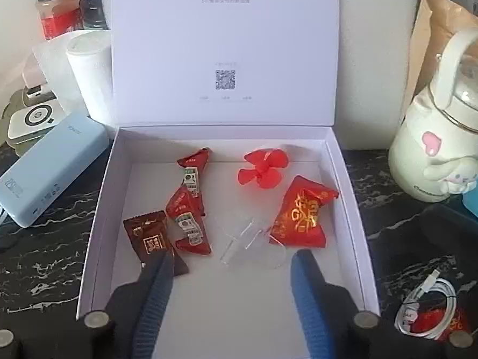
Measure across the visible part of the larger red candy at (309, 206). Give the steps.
Physical size ≈ 6.5 cm
Opposite edges: (294, 247), (318, 183)
Size in pixels = √((318 - 294)² + (247 - 183)²) = 68 px
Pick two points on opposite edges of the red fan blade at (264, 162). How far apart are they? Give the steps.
Physical size ≈ 4.0 cm
Opposite edges: (259, 187), (267, 149)
Size in pixels = √((267 - 259)² + (187 - 149)²) = 39 px
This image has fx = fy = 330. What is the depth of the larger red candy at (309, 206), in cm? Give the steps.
Distance from the camera = focal length × physical size / size in pixels = 330 × 6.5 / 68 = 31.5 cm
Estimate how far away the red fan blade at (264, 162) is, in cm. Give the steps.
Distance from the camera = focal length × physical size / size in pixels = 330 × 4.0 / 39 = 33.8 cm
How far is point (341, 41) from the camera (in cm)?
30.6
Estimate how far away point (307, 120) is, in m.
0.330
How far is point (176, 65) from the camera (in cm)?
30.5
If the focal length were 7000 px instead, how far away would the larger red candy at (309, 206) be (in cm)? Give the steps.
Distance from the camera = focal length × physical size / size in pixels = 7000 × 6.5 / 68 = 669.1 cm
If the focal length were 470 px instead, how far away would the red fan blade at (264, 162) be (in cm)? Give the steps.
Distance from the camera = focal length × physical size / size in pixels = 470 × 4.0 / 39 = 48.2 cm
